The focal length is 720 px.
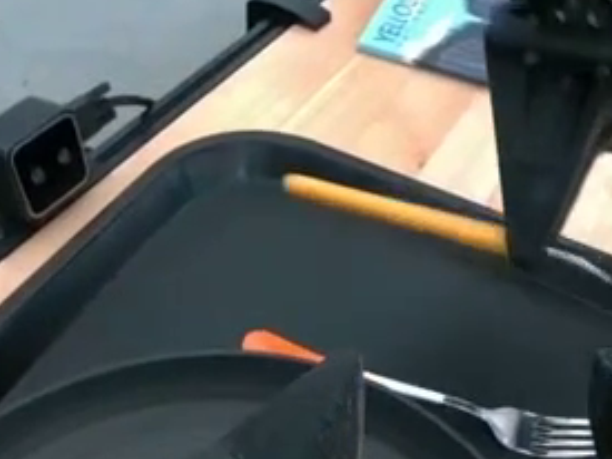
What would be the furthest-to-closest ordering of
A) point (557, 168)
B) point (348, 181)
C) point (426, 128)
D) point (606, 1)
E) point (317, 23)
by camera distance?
1. point (317, 23)
2. point (426, 128)
3. point (348, 181)
4. point (557, 168)
5. point (606, 1)

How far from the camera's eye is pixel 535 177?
0.239 metres

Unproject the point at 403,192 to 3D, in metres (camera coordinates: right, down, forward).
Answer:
(0.056, -0.021, 0.405)

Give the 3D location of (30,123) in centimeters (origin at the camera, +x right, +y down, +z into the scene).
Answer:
(-12.8, -5.0, 36.7)

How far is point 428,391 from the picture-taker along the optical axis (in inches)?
12.97

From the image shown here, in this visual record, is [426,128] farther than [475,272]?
Yes

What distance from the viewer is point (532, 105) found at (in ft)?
0.775

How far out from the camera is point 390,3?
57.3cm

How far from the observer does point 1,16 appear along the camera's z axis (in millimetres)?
2146

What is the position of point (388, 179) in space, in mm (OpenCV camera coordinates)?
(48, -28, 408)

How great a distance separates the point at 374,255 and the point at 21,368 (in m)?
0.175

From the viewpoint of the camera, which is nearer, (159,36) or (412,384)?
(412,384)

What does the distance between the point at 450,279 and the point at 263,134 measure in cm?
13.7

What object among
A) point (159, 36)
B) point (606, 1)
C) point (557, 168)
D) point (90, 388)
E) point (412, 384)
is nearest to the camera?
point (606, 1)

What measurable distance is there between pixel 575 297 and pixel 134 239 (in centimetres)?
23.2

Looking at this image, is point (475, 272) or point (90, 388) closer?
point (90, 388)

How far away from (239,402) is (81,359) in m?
0.080

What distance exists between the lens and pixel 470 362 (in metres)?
0.343

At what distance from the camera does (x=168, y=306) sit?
14.05 inches

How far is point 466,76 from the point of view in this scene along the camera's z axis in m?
0.515

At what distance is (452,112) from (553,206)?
264 mm

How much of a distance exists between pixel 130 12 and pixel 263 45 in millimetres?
1804

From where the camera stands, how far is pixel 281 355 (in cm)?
29.9
